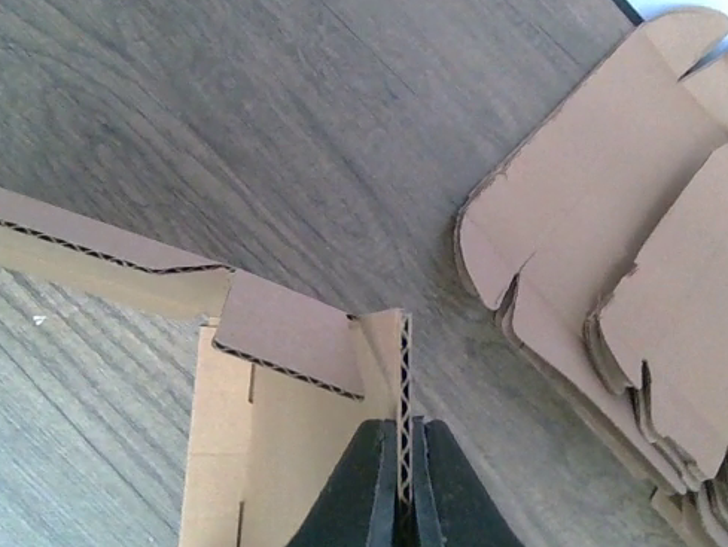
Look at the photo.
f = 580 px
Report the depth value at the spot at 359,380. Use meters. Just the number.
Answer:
0.107
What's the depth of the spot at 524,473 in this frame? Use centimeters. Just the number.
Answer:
38.7
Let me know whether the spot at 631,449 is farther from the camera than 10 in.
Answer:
Yep.
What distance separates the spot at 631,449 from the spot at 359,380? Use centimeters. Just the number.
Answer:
32.9
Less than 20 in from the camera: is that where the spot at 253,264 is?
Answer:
Yep.
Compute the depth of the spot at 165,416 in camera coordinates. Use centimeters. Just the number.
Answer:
33.5
